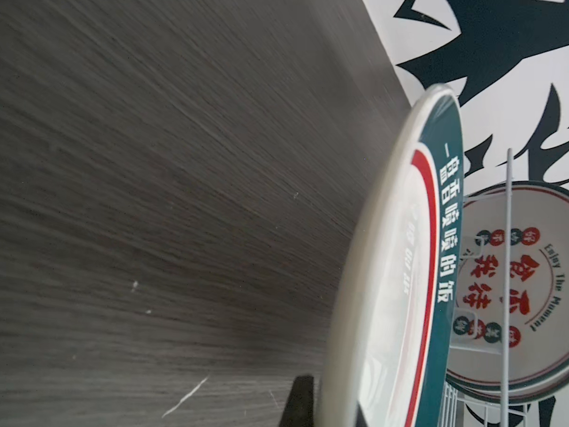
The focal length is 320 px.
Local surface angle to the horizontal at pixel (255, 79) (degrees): 0 deg
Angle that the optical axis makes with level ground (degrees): 40 deg
